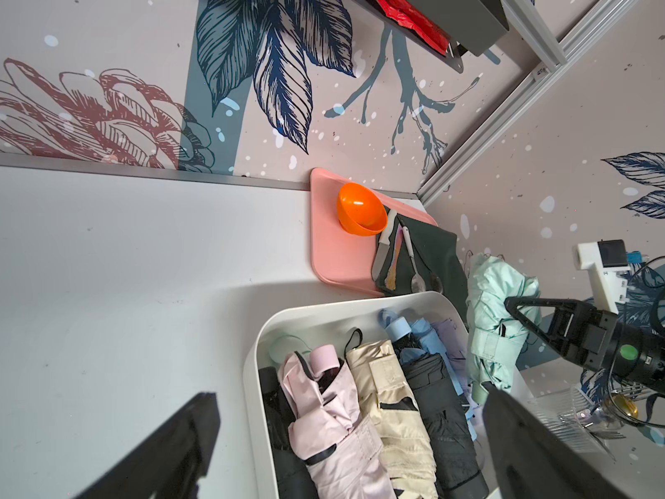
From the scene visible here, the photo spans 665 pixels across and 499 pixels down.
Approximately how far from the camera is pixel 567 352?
0.308 metres

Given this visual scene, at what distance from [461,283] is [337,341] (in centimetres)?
37.1

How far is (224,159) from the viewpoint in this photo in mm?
507

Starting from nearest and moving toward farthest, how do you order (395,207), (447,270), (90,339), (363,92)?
1. (90,339)
2. (363,92)
3. (447,270)
4. (395,207)

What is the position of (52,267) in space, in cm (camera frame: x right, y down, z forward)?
(-29.2, 1.8, 31.5)

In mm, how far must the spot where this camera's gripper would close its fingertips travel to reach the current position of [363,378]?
245

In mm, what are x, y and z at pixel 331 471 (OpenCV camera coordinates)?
(0, 173, 237)

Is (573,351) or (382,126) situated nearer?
(573,351)

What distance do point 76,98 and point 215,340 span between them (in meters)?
0.326

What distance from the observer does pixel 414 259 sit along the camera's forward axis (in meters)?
0.623

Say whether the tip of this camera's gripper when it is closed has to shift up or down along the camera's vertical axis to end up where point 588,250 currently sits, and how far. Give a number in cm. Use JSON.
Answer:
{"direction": "up", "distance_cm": 4.7}

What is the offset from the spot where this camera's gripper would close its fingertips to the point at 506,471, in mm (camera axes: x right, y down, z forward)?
(45, 13, -15)

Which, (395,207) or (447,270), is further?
(395,207)

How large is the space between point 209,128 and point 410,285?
448 millimetres

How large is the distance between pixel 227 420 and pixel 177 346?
9.5 centimetres

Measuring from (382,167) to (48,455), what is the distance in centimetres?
69.5

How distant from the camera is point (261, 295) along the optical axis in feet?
1.345

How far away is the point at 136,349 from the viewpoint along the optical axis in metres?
0.311

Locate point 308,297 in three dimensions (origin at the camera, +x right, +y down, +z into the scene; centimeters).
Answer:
(-3.7, 7.0, 44.6)

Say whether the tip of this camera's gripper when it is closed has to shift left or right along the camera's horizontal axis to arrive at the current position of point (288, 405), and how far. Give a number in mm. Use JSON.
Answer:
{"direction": "left", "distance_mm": 49}

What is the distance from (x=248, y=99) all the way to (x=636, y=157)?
712 millimetres

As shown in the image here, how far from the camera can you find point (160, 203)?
0.411 m

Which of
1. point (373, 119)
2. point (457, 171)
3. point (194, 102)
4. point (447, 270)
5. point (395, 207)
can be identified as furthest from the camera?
point (457, 171)

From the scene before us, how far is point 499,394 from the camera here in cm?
8.6

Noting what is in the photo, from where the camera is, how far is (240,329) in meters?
0.372

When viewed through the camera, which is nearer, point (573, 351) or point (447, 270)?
point (573, 351)

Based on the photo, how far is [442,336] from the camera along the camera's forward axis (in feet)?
1.506
